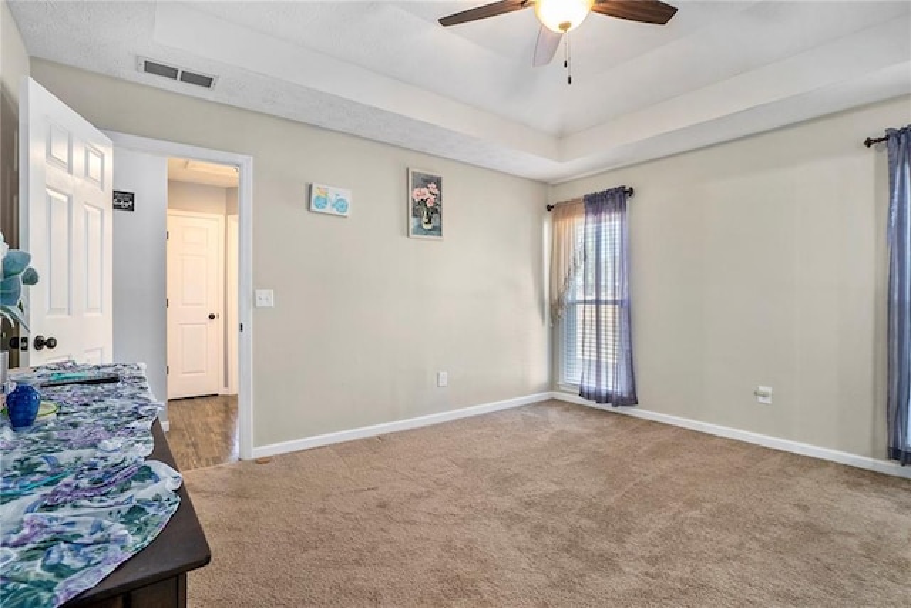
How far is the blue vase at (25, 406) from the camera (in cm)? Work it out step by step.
Opposite edges: (23, 384), (23, 428)
Actual size ≈ 10.1 cm
Apparent size = 428 - 384 = 44 px
Focal length ≈ 460 px
Distance from the camera = focal length * actual size / apparent size = 460 * 10.1 / 44 = 105.6 cm
